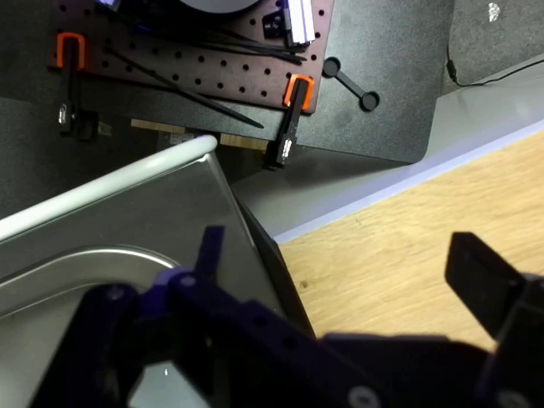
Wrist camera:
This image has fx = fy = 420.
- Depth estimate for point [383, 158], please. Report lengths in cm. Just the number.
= 54
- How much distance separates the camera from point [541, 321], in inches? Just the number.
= 4
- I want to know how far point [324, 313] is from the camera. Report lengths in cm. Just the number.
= 38
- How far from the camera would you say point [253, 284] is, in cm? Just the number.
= 34
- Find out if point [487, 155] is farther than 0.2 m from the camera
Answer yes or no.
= yes
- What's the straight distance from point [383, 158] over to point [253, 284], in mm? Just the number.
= 277
